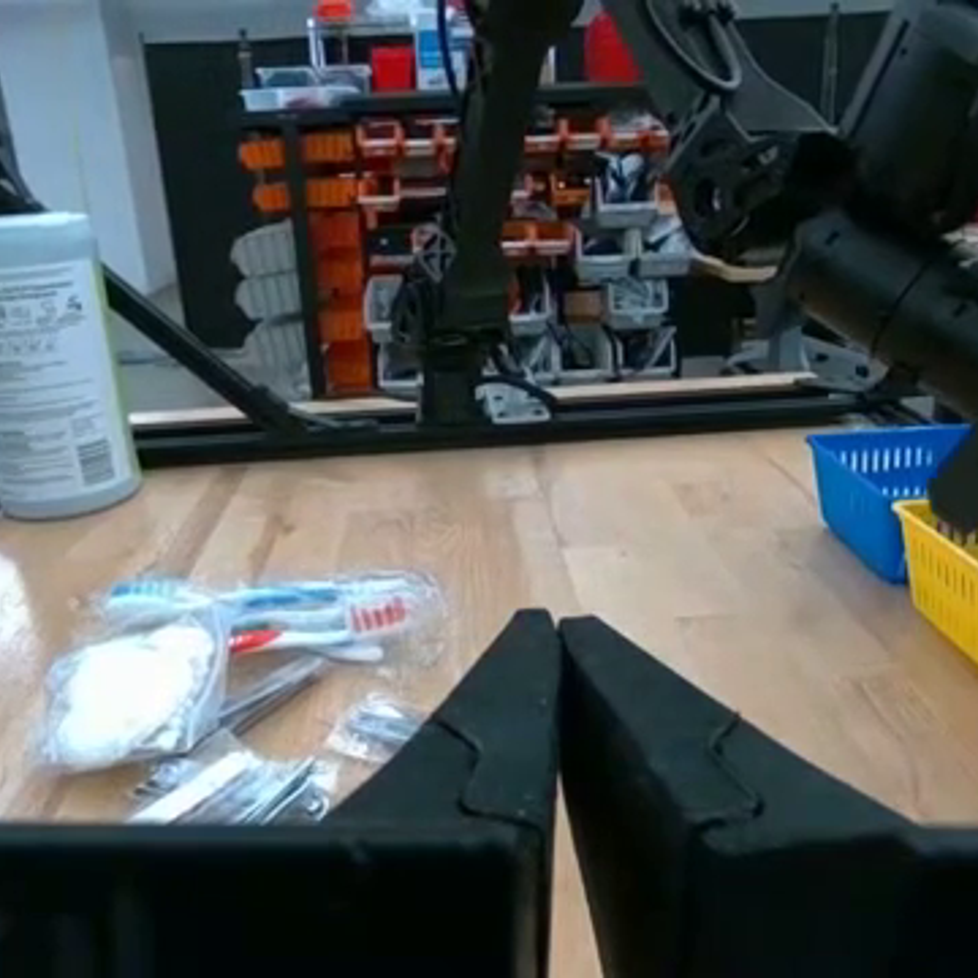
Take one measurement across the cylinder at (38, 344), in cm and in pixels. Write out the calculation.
Real size ~ 20.9 cm
Opposite edges: (7, 218), (80, 513)
Size in the image = sqrt((80 - 7)**2 + (513 - 218)**2) = 304 px
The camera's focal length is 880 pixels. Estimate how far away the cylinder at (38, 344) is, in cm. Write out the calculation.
Depth = focal length * real size / size in the image = 880 * 20.9 / 304 = 60.5 cm
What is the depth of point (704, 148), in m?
0.405
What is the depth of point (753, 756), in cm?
6.8
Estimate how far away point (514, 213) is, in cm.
230.6
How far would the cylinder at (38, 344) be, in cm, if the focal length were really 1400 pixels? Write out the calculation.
Depth = focal length * real size / size in the image = 1400 * 20.9 / 304 = 96.2 cm
